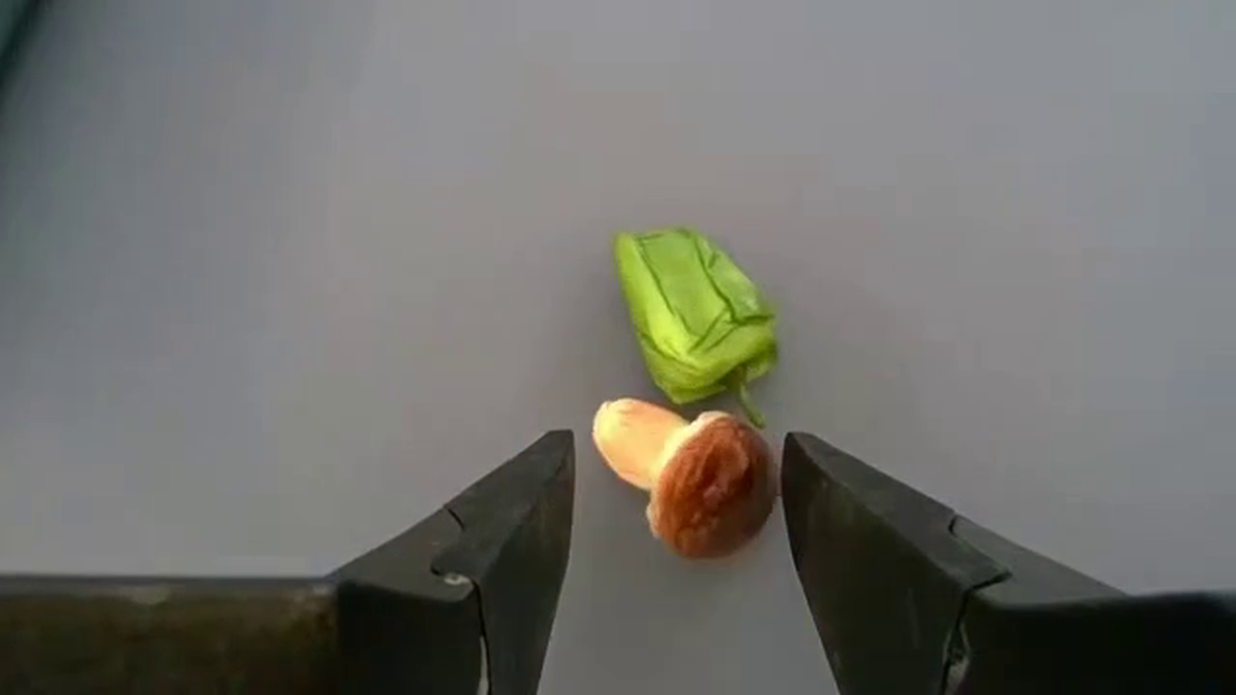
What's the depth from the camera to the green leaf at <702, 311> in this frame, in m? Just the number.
0.115
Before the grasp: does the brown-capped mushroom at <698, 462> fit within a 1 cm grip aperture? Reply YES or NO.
NO
